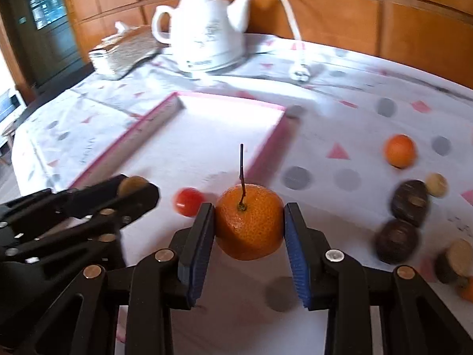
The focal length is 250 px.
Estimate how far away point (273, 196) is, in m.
0.121
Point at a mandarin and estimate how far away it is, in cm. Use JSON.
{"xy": [249, 221], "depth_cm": 11.1}
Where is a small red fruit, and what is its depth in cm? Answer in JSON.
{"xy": [189, 201], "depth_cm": 21.8}
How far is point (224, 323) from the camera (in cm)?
15.0
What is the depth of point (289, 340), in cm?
13.5
